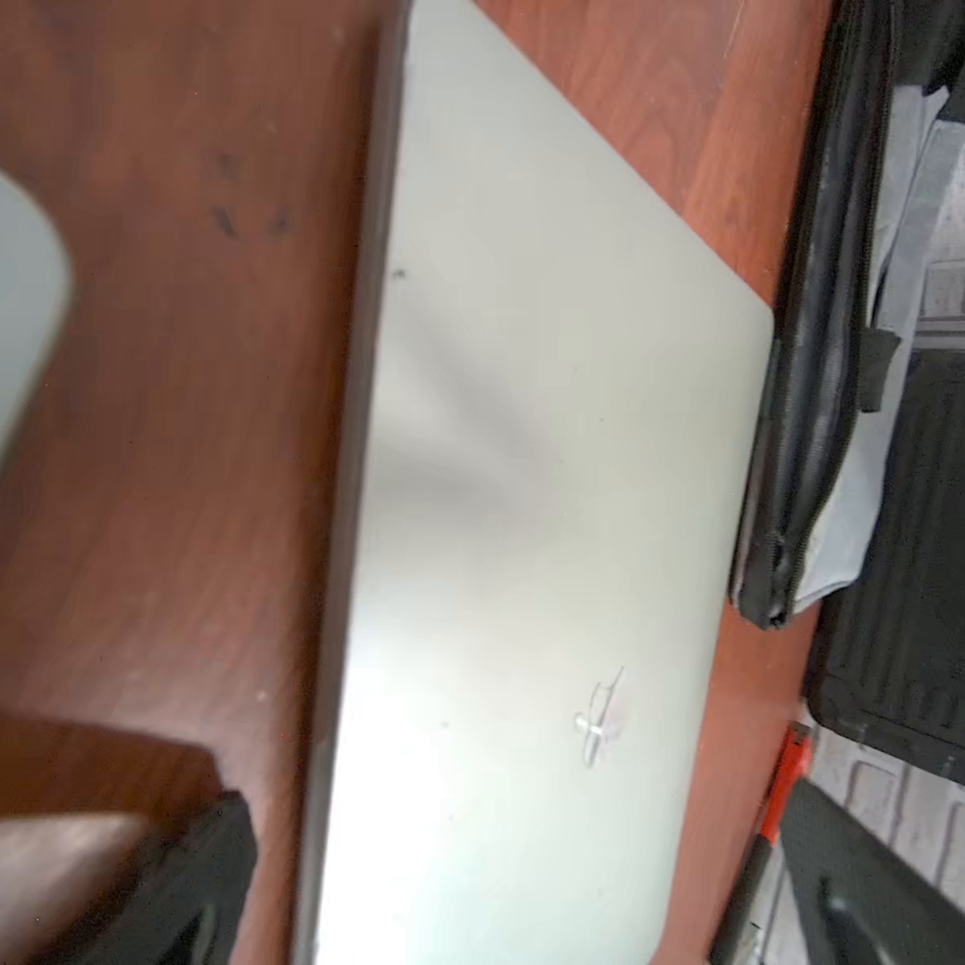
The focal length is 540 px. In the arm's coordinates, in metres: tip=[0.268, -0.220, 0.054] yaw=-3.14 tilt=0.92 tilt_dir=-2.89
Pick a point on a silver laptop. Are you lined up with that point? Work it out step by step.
Silver laptop: pixel (563, 339)
Spot straight below the gripper: (401, 716)
Error right in the image: about 0.056 m
Error up in the image: about 0.072 m
Image right, in the arm's axes = (cos(yaw), sin(yaw)) = (cos(-3.14), sin(-3.14)) = (-1.000, -0.002)
Image up, in the arm's axes = (-sin(yaw), cos(yaw)) = (0.002, -1.000)
Move = error right * image right + error up * image up = 0.056 * (-1.000, -0.002) + 0.072 * (0.002, -1.000) = (-0.056, -0.072) m
Goal = tip + move = (0.268, -0.220) + (-0.056, -0.072) = (0.212, -0.292) m
Distance to move = sqrt((-0.056)^2 + (-0.072)^2) = 0.091 m
Lined up (within 0.02 m)? 0.091 >= 0.02, so no
